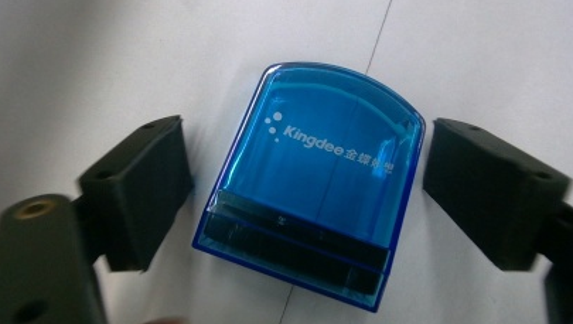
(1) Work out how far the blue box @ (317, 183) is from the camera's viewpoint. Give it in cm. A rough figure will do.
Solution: Somewhere near 8 centimetres.
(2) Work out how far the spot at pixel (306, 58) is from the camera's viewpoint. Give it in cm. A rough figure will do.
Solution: Somewhere near 10 centimetres.
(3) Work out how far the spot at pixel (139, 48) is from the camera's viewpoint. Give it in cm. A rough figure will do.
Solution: Somewhere near 10 centimetres.
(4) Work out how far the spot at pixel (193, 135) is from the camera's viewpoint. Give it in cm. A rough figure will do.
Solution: Somewhere near 10 centimetres.
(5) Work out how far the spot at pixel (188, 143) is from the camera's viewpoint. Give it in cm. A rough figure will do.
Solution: Somewhere near 10 centimetres.
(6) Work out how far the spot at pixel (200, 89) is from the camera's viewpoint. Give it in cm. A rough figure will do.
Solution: Somewhere near 10 centimetres.
